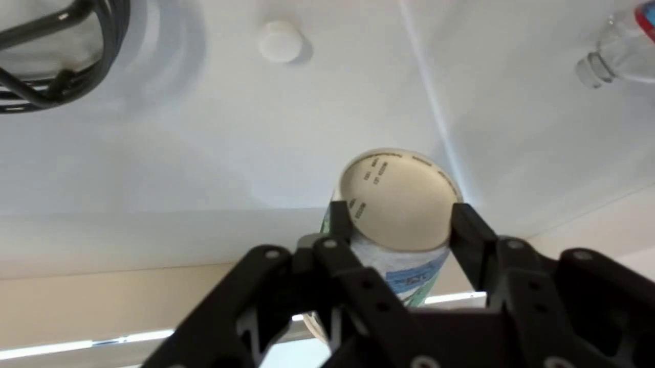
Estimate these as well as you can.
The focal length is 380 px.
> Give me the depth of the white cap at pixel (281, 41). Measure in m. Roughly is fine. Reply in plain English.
Its depth is about 0.23 m.
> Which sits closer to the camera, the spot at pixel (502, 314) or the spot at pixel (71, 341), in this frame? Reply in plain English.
Closer: the spot at pixel (502, 314)
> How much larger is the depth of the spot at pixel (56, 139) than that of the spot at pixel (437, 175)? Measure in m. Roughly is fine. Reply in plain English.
The gap is 0.12 m.
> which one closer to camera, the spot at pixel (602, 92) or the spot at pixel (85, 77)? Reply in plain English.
The spot at pixel (85, 77) is closer.
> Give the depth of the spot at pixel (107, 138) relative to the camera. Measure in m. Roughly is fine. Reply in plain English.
Depth: 0.31 m.
